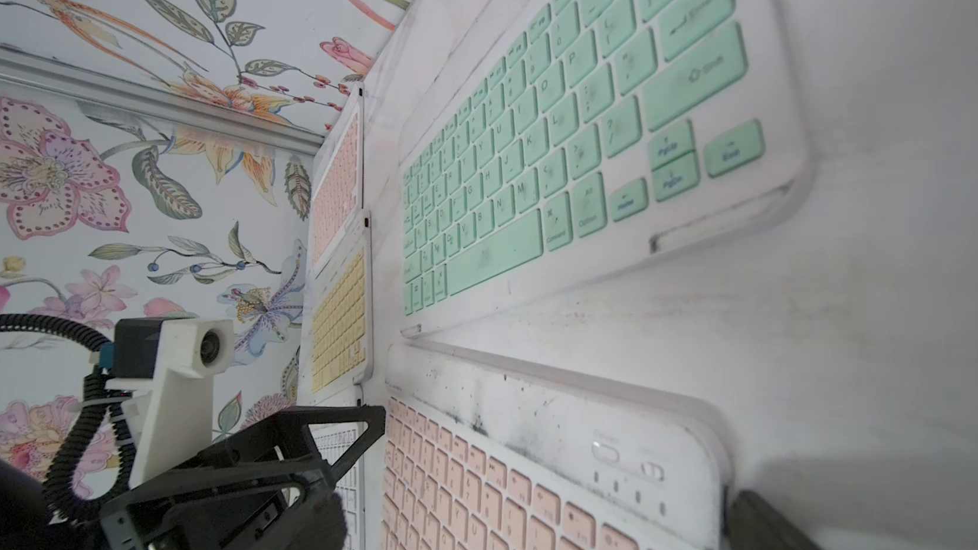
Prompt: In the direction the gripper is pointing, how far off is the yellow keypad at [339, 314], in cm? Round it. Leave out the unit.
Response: 30

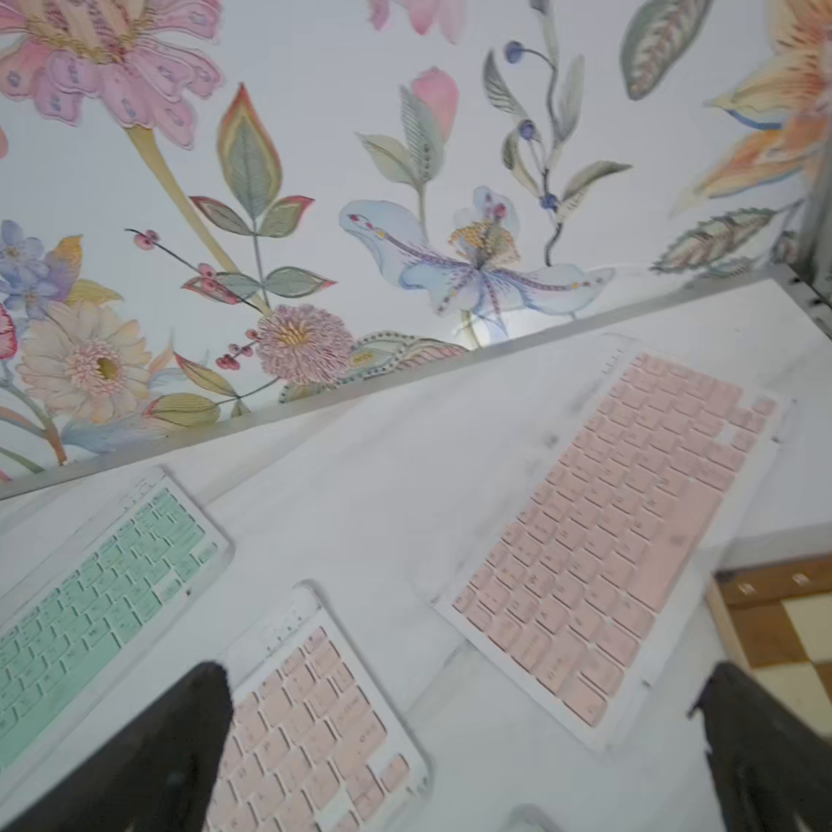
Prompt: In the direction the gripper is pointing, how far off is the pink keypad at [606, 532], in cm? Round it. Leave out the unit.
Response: 19

